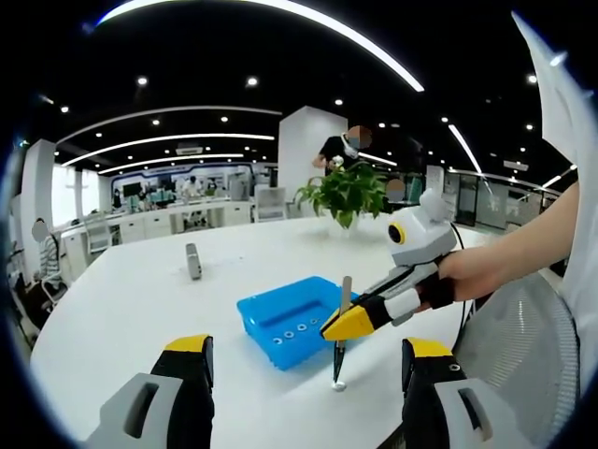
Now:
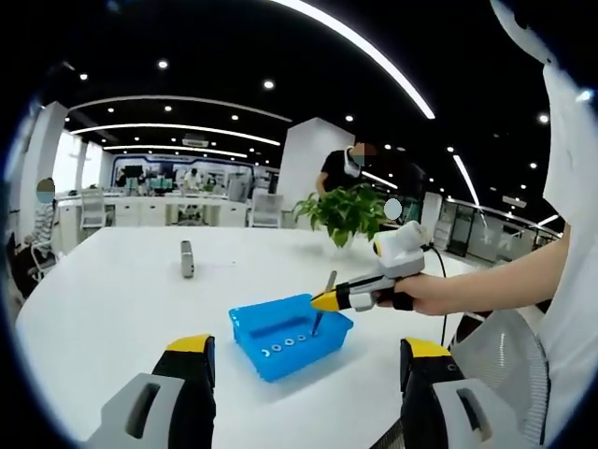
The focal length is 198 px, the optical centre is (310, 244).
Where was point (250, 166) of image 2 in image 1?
[248, 164]
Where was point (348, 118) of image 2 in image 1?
[338, 102]
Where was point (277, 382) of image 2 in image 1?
[291, 369]
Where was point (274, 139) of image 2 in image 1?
[267, 134]
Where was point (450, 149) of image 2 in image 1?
[445, 119]
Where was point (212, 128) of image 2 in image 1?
[204, 133]
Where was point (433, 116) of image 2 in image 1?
[422, 89]
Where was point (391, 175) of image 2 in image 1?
[389, 153]
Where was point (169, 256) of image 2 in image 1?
[176, 262]
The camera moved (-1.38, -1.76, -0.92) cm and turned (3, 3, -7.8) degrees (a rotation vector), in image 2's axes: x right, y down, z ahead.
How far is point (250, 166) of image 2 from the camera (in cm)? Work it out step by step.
Same point in image 1: (248, 164)
Lens distortion: too large to triangulate
Estimated depth: about 494.5 cm
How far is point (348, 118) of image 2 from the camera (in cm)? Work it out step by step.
Same point in image 1: (338, 102)
Lens distortion: too large to triangulate
Estimated depth: about 279.2 cm
